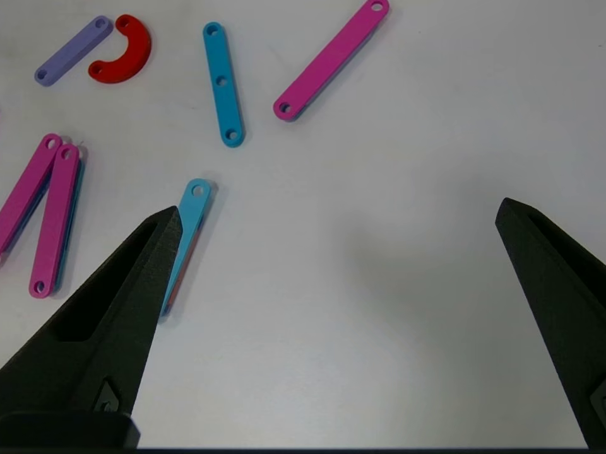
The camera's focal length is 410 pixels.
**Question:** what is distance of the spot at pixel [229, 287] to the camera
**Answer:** 31.1 centimetres

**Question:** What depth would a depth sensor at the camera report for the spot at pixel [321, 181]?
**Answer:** 31.9 centimetres

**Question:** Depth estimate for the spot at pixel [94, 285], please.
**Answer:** 9.2 centimetres

